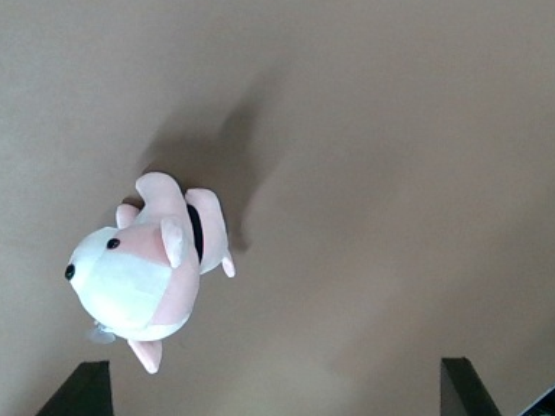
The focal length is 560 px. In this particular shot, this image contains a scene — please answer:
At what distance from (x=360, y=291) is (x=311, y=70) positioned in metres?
0.294

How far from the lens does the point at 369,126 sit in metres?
0.578

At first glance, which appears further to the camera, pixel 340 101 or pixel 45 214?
pixel 45 214

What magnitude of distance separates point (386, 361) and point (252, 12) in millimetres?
503

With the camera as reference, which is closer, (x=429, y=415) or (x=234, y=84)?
(x=234, y=84)

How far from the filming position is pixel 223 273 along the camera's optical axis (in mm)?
667

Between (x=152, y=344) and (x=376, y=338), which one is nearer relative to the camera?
(x=152, y=344)

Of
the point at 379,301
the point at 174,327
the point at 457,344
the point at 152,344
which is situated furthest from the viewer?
the point at 457,344

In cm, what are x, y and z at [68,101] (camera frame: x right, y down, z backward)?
(-19.9, -10.2, -54.0)

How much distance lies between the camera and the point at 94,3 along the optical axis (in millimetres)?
493

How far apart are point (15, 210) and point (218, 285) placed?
23.5cm

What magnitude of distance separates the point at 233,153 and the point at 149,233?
0.134 meters

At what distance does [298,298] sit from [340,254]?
0.079 metres

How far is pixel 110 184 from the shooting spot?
591 millimetres

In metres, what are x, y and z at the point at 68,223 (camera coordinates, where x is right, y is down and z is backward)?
(-0.222, 0.015, -0.614)

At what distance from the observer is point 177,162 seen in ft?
1.918

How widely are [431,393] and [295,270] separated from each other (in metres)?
0.314

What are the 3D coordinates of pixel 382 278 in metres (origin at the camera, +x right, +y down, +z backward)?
(0.129, 0.086, -0.690)

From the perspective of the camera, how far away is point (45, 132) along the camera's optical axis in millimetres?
555

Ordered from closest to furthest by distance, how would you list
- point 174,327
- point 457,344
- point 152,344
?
1. point 174,327
2. point 152,344
3. point 457,344

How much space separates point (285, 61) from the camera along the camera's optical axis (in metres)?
0.533

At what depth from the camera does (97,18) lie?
500 mm

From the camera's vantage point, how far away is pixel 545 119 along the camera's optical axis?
1.936 ft
